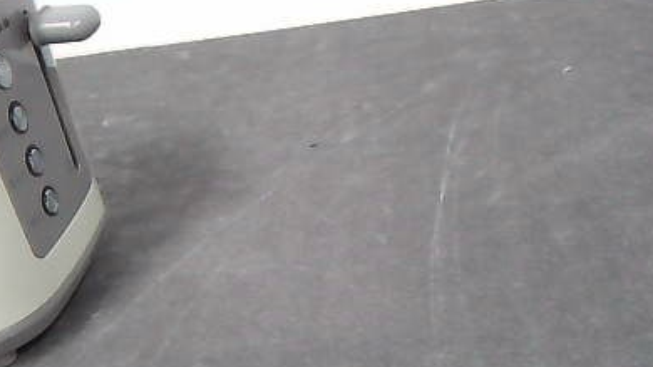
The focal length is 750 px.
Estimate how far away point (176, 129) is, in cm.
58.0
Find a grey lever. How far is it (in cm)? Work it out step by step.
Position in the image: (64, 24)
Endpoints: (29, 25), (99, 25)
Span in the image = 99 - 29 = 70 px
Real span ~ 3.1 cm
Depth = focal length * real span / span in the image = 750 * 3.1 / 70 = 33.2 cm
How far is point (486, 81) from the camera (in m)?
0.565
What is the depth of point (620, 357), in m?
0.306
